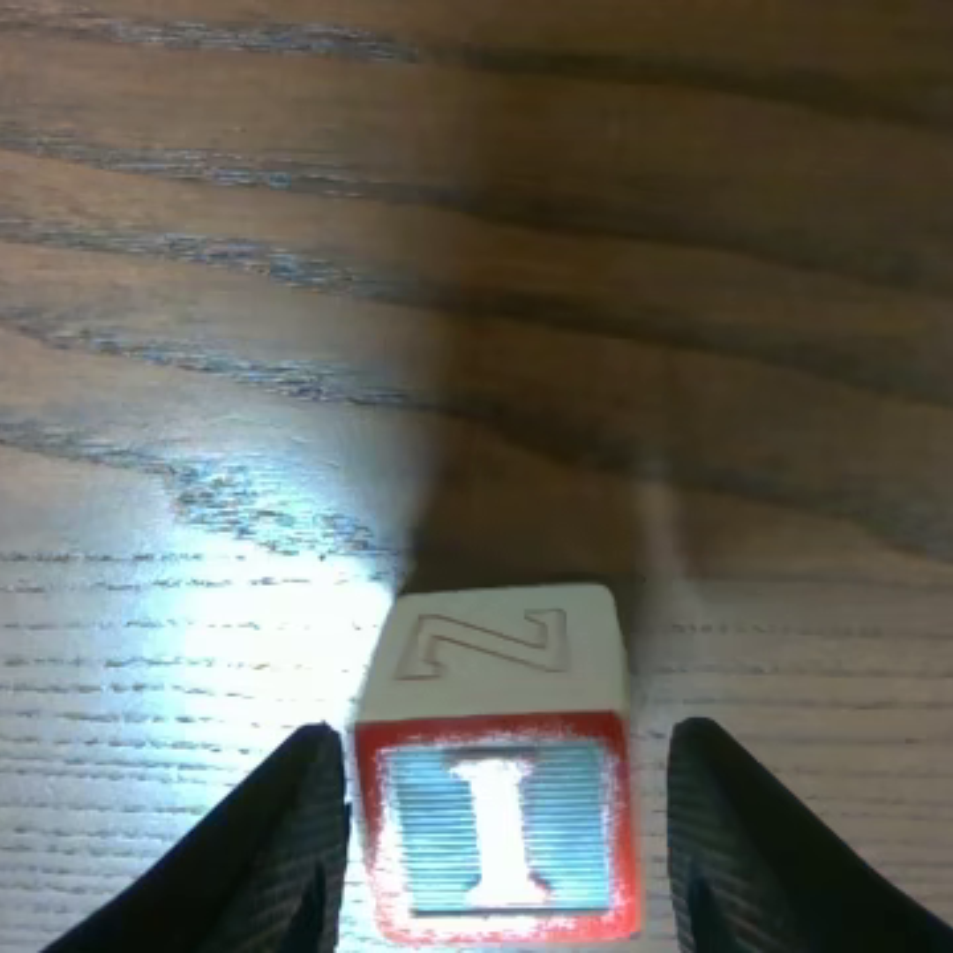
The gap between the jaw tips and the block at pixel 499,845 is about 0.8 cm.
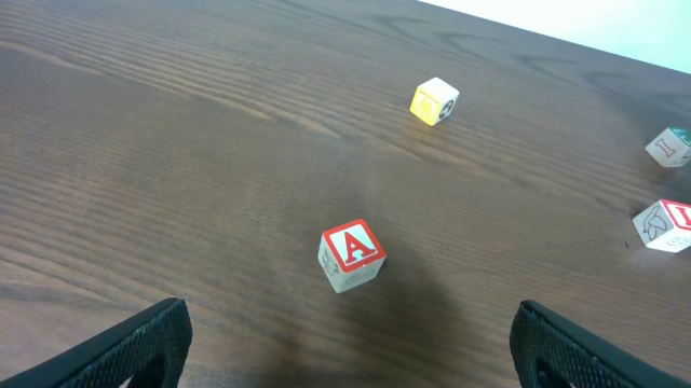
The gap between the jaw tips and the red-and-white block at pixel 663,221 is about 31.5 cm.
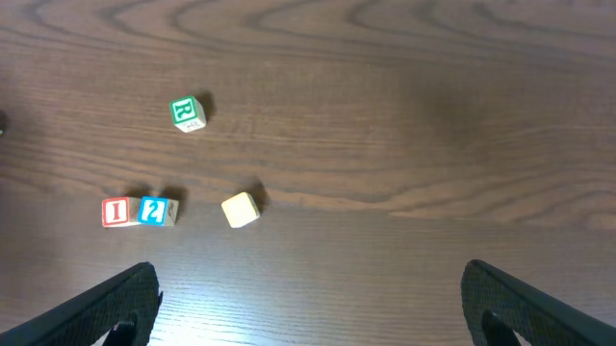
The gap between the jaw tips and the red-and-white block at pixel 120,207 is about 32.4 cm.
